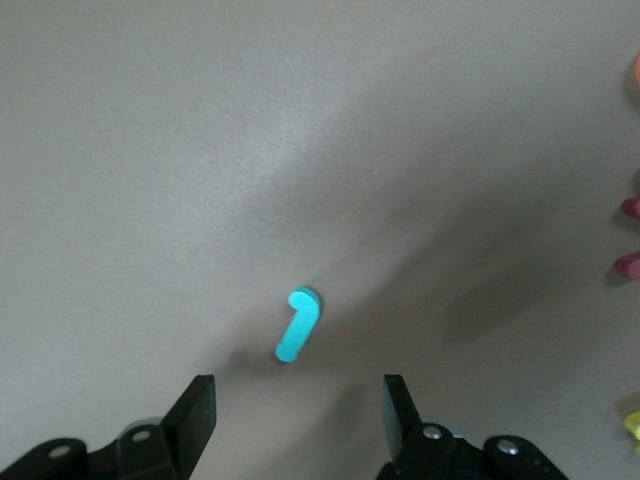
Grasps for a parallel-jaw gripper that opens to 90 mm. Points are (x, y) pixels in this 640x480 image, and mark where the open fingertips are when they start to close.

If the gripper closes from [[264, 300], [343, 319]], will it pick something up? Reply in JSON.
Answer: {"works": true}

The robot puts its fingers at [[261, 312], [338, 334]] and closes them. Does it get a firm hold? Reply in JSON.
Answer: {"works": true}

